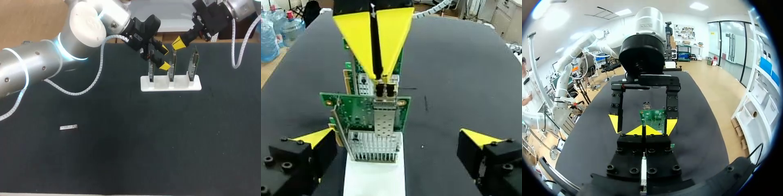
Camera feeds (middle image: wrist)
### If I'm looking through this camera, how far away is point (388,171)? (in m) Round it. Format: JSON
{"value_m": 0.22}

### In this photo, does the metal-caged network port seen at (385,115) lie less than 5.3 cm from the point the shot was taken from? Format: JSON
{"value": false}

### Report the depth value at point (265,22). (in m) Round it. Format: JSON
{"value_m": 1.22}

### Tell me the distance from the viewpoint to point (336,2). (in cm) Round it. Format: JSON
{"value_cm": 10}

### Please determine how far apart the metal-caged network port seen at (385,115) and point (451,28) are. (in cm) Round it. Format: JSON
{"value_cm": 51}

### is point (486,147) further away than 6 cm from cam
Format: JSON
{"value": true}

